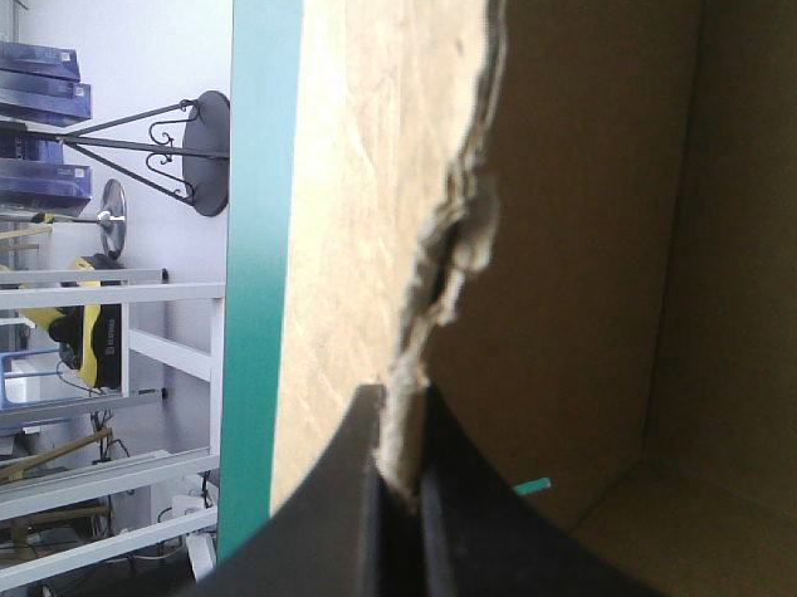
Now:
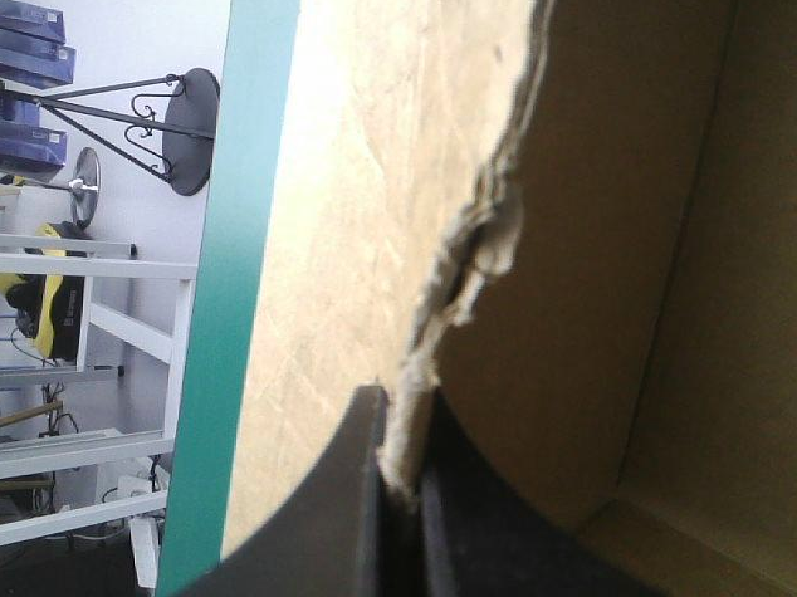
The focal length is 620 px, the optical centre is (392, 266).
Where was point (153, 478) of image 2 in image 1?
[205, 494]
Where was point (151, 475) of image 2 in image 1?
[203, 492]
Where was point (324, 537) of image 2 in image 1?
on the gripper
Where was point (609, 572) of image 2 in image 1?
on the gripper
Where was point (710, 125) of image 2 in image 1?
[695, 93]
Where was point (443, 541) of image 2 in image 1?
on the gripper
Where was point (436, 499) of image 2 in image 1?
on the gripper
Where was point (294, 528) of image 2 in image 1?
on the gripper
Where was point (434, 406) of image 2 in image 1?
on the gripper
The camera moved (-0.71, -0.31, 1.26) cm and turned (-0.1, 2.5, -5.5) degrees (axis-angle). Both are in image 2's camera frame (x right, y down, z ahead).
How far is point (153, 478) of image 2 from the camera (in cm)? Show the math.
Same point in image 1: (205, 494)
Lens distortion: small
Corrected for the turn = (205, 494) rotated by (0.1, -2.5, 5.5) degrees = (154, 476)
Disparity in y = 476 − 478 = -2 px, too small to triangulate
Depth ≈ 310.1 cm
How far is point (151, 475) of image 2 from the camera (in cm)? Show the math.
Same point in image 1: (203, 492)
Lens distortion: small
Corrected for the turn = (203, 492) rotated by (0.1, -2.5, 5.5) degrees = (152, 473)
Disparity in y = 473 − 475 = -2 px, too small to triangulate
Depth ≈ 310.9 cm
